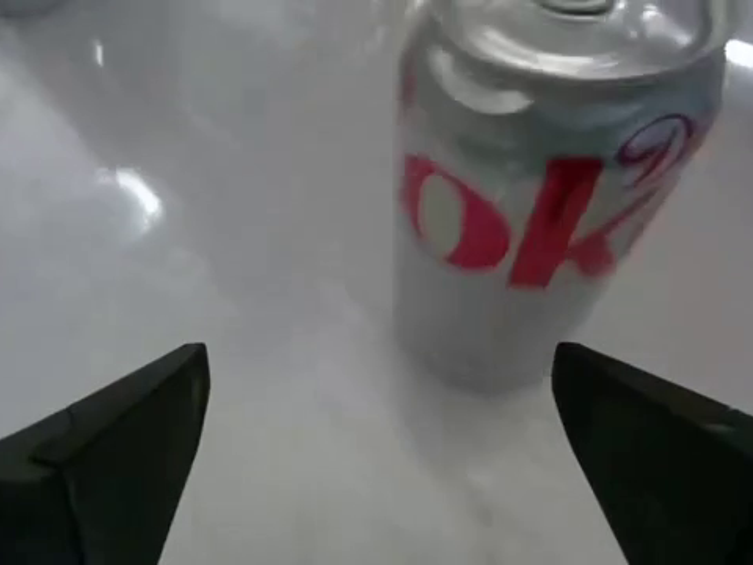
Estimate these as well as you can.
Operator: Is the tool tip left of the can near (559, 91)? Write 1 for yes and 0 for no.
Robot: 1
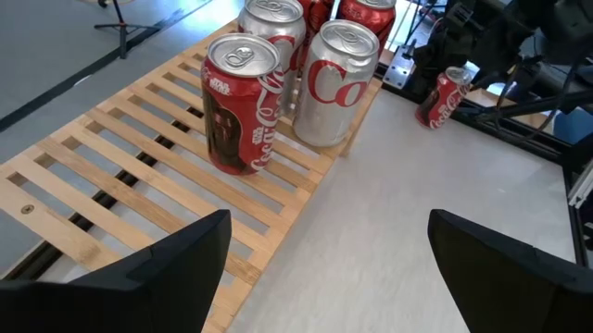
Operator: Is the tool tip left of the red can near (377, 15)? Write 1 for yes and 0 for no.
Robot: 1
